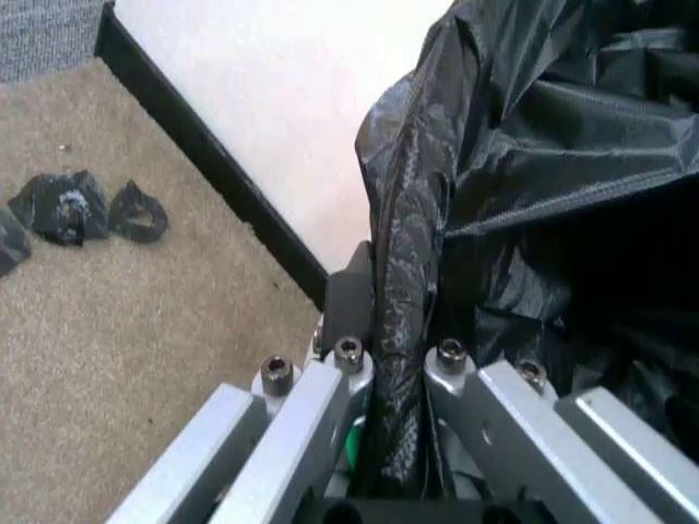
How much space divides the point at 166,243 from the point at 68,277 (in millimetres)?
106

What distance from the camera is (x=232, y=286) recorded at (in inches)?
18.72

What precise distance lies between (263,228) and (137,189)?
0.546 feet

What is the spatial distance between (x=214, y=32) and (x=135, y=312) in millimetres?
268

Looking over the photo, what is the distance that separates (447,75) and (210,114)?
0.451 m

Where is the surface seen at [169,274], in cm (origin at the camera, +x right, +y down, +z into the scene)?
(-21.5, 0.9, 42.6)

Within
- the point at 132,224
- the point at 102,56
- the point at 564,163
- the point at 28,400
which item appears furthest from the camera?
the point at 102,56

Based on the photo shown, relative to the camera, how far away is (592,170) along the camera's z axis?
0.415 ft

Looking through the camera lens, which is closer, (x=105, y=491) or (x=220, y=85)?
(x=105, y=491)

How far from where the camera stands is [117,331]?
0.366m

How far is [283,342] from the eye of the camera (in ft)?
1.622

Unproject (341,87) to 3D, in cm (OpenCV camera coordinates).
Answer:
(-0.8, -15.5, 41.3)

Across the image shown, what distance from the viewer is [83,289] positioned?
0.360 meters

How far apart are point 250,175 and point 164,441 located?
0.278 metres

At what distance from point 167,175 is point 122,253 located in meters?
0.114

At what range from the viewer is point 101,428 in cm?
32.4

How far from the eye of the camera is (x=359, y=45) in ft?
1.270

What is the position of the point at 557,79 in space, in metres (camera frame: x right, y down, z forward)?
(0.078, -0.052, 0.131)

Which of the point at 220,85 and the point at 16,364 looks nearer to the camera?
the point at 16,364

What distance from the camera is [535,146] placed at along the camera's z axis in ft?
0.435

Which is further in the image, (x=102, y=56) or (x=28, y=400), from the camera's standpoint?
(x=102, y=56)

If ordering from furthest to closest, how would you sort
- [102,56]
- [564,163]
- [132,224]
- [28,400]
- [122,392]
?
[102,56], [132,224], [122,392], [28,400], [564,163]

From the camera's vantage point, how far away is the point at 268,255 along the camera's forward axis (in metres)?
0.537
